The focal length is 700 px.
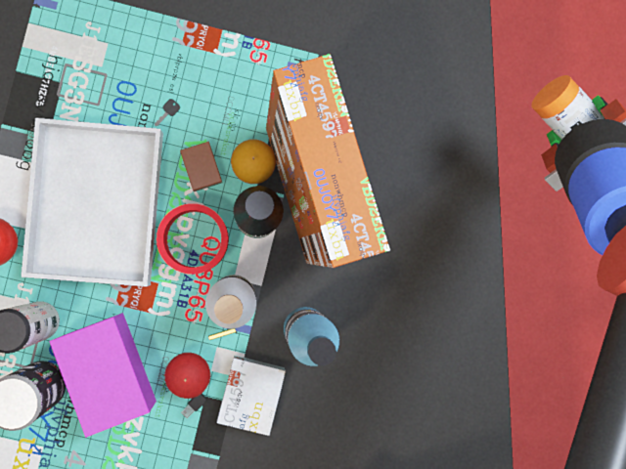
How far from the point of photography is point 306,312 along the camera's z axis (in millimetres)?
890

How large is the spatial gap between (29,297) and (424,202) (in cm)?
56.1

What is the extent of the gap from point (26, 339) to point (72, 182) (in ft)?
0.780

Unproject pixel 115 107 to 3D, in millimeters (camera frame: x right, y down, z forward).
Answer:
(-272, -175, 957)

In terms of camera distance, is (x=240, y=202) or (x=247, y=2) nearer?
(x=240, y=202)

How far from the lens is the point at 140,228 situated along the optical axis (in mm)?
952

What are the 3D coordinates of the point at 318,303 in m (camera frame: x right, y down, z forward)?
(0.007, 0.096, 0.976)

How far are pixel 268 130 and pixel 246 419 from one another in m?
0.388

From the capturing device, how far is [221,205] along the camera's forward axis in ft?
3.170

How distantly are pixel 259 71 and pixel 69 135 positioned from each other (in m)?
0.276

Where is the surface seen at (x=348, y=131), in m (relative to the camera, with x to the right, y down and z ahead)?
(0.034, -0.099, 0.671)

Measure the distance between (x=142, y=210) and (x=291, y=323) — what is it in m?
0.268

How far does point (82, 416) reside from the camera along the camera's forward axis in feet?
2.864

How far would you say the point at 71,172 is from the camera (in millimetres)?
946

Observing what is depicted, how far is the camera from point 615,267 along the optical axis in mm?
532

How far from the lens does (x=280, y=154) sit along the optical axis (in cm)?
87.0

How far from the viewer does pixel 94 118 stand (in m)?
0.954

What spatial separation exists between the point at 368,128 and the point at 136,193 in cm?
33.5

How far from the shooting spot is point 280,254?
0.973 meters
